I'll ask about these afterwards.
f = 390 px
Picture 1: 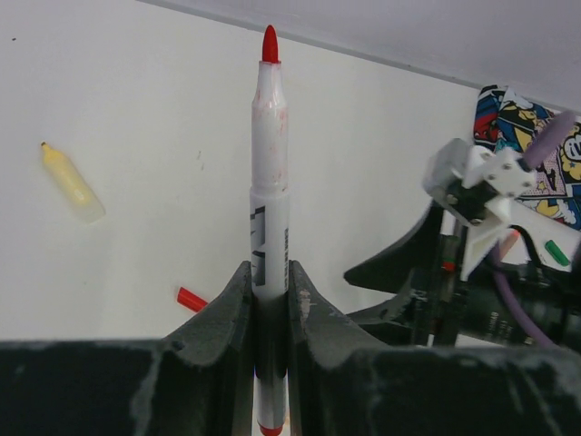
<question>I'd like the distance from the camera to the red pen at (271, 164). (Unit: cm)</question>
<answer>It's roughly 8.7 cm from the lens.</answer>
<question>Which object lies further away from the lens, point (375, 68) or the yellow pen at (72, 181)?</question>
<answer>Point (375, 68), by depth.</answer>
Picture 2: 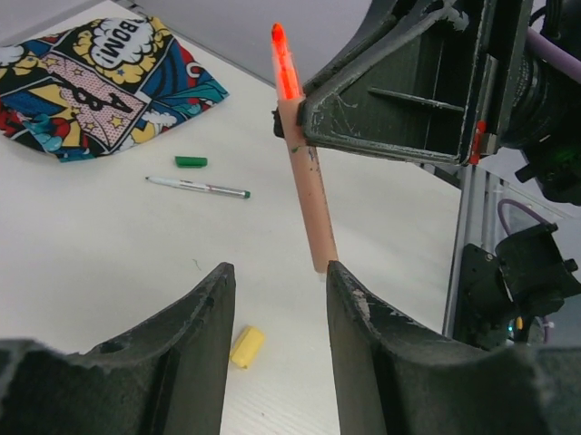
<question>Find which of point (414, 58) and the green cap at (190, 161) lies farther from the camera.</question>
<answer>The green cap at (190, 161) is the more distant one.</answer>
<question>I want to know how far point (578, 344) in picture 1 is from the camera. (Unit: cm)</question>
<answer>That's 23.3 cm.</answer>
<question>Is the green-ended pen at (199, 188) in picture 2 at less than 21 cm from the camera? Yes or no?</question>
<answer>No</answer>
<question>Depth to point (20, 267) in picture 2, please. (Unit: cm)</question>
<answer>I'd estimate 38.1 cm.</answer>
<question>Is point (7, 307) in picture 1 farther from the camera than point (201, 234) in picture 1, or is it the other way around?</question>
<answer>The more distant is point (201, 234) in picture 1.</answer>
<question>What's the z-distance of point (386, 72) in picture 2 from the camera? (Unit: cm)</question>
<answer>Depth: 16.2 cm.</answer>
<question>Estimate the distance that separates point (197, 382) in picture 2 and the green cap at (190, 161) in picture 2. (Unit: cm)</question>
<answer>46.1 cm or so.</answer>
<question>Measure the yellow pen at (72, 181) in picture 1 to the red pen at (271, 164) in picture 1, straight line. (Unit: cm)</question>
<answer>approx 37.9 cm</answer>
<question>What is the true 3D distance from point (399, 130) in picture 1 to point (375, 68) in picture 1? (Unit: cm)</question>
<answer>That's roughly 12.3 cm.</answer>
